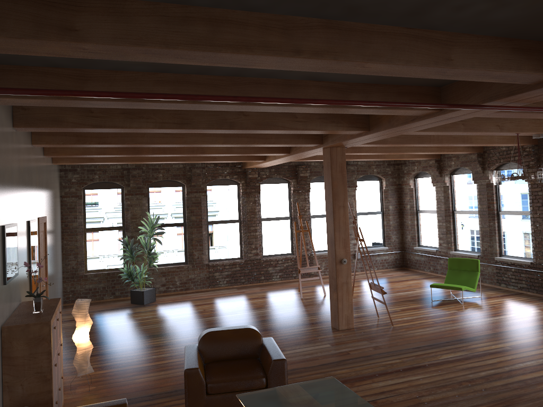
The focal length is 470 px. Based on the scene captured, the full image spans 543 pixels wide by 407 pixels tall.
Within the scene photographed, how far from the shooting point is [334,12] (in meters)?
2.95

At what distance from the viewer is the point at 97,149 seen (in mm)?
8066

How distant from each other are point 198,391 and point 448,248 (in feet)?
30.3

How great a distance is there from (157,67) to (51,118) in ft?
6.20

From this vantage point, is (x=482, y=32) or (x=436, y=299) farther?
(x=436, y=299)

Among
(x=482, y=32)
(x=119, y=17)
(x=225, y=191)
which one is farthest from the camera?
(x=225, y=191)

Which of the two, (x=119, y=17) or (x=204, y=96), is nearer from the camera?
(x=119, y=17)

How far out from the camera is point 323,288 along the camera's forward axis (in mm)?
10777

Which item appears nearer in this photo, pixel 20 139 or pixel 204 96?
pixel 204 96

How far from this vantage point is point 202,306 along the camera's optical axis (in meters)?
10.1

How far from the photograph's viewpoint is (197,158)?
33.3 ft

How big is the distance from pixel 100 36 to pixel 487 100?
363 centimetres

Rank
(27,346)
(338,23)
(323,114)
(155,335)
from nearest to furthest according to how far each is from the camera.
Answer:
(338,23) → (27,346) → (323,114) → (155,335)

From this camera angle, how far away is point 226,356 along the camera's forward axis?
5.36 m

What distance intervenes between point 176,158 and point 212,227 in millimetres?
2882

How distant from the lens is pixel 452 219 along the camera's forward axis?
12.2 m

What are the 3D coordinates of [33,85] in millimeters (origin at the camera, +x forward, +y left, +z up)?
(3781, 1914, 779)

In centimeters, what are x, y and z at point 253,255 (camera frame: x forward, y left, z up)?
(1244, 48, -196)

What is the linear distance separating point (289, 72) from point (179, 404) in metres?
3.79

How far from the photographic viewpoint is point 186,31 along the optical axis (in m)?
2.74

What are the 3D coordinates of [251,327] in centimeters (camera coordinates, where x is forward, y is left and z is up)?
(556, 24, -173)

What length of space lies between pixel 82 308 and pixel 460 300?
733 cm

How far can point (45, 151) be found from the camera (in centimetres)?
779
